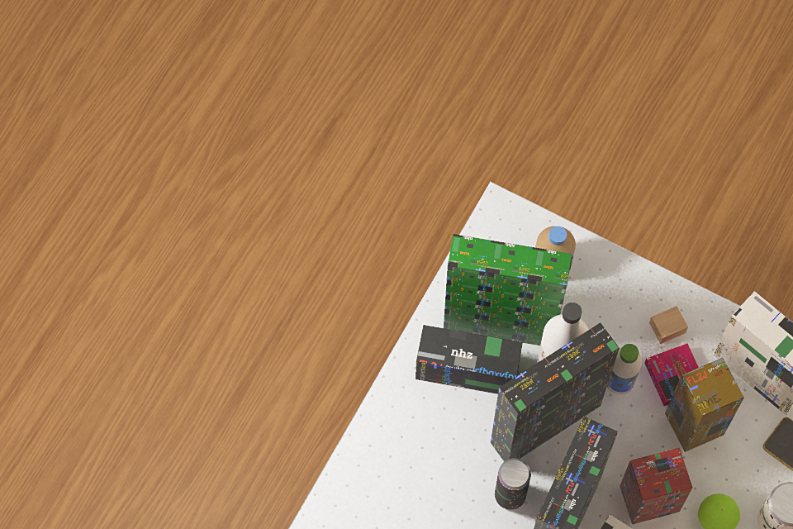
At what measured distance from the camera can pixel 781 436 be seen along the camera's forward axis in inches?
129.30

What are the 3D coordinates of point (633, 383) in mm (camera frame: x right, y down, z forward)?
(400, 202, 3284)

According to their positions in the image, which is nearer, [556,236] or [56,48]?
[556,236]

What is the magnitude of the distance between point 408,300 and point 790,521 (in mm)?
1366

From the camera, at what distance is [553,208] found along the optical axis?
4385 mm

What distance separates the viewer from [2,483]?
163.35 inches

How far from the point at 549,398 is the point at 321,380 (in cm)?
126.3

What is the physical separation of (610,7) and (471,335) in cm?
154.8

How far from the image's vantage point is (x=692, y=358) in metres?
3.316

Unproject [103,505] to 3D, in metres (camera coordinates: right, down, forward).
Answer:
(-0.623, 0.512, 4.131)

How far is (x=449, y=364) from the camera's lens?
10.630 ft

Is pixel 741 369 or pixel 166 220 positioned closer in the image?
pixel 741 369

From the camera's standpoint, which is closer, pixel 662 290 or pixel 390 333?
pixel 662 290

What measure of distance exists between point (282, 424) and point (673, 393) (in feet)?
4.021

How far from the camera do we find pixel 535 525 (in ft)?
9.803

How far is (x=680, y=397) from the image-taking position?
3172mm

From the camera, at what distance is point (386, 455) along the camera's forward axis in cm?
328.0
